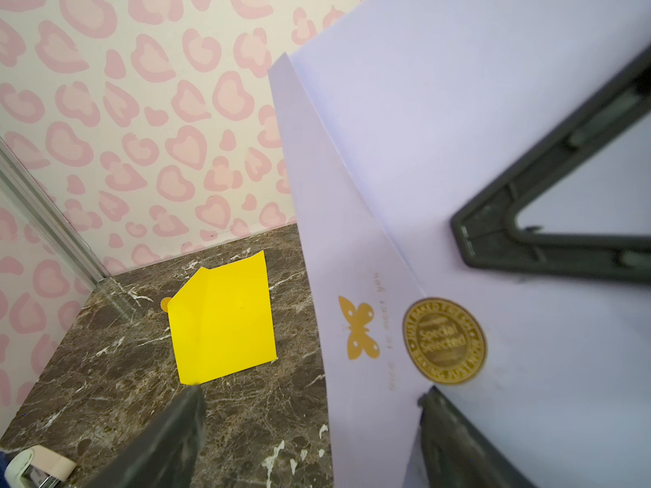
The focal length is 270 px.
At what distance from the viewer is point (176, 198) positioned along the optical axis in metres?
0.53

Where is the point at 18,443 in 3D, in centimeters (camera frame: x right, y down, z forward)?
(-38.9, 23.6, 31.8)

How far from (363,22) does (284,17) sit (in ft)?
1.35

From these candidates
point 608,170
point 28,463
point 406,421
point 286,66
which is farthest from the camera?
point 28,463

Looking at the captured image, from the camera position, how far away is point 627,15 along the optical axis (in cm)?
6.6

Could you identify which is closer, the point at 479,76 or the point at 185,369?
the point at 479,76

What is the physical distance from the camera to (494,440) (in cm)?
7.6

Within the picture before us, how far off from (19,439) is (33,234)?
1.047 ft

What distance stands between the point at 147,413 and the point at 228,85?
0.47 m

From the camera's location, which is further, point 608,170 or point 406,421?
point 406,421

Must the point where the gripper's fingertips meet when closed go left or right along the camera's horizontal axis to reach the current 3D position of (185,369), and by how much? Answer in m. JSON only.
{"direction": "left", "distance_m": 0.179}

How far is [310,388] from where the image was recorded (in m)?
0.32

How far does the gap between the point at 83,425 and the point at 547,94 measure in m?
0.51

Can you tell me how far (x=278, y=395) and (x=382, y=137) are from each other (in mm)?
308

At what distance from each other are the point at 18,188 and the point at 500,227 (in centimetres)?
67.8

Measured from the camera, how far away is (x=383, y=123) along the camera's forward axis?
0.10 m

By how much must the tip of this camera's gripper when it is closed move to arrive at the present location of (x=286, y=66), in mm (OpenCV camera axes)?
(-10, -119, 16)

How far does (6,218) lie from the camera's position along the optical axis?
42.1 cm

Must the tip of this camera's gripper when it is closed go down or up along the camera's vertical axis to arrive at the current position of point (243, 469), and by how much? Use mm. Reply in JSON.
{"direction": "down", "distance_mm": 161}

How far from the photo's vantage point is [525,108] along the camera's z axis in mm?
76

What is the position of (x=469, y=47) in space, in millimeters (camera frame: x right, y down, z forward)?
(43, -55, 85)

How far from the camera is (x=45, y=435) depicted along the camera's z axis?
0.32 meters

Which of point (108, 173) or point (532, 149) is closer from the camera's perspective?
point (532, 149)

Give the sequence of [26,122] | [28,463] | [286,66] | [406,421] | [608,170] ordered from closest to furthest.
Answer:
[608,170] → [406,421] → [286,66] → [28,463] → [26,122]

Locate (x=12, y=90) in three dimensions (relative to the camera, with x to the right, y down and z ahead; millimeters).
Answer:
(-479, -220, 382)

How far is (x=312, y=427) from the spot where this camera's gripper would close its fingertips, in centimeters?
23.2

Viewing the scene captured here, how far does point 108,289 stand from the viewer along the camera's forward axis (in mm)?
516
